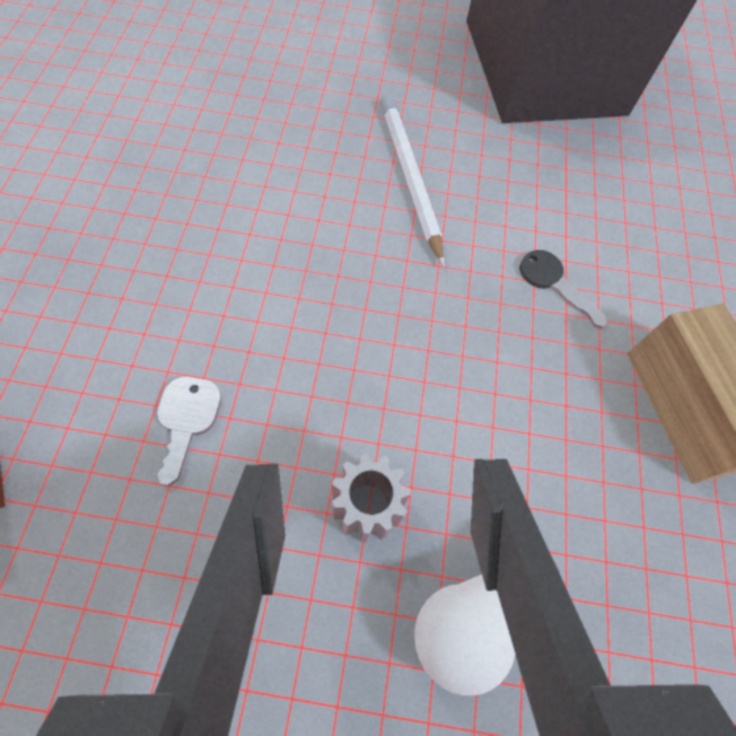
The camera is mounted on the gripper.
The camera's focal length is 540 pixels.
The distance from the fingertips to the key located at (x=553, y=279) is 0.148 m.
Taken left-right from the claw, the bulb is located 0.025 m right.
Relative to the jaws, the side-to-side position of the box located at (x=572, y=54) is 0.093 m right.
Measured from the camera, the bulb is 0.153 m away.
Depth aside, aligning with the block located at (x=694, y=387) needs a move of 0.116 m right and 0.006 m up.
